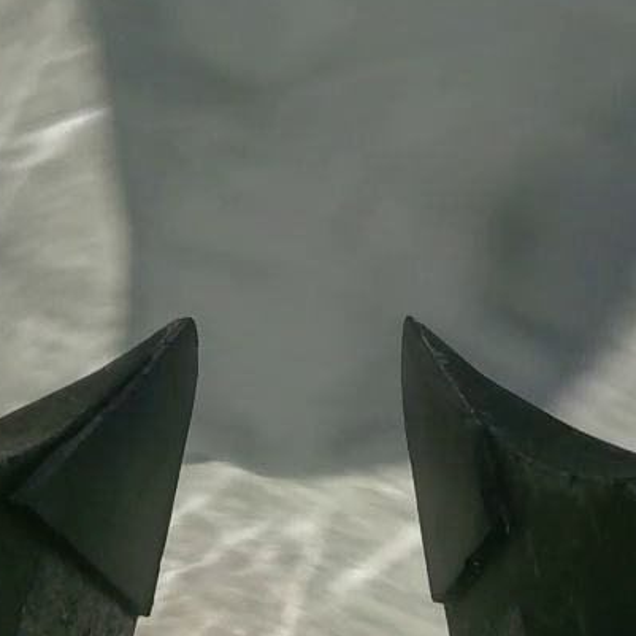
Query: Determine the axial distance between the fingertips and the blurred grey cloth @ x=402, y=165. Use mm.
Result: approximately 117 millimetres
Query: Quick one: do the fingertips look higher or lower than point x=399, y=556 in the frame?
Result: higher
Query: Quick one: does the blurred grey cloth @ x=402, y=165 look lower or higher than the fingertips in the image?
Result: higher
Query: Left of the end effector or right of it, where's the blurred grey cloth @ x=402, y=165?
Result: right
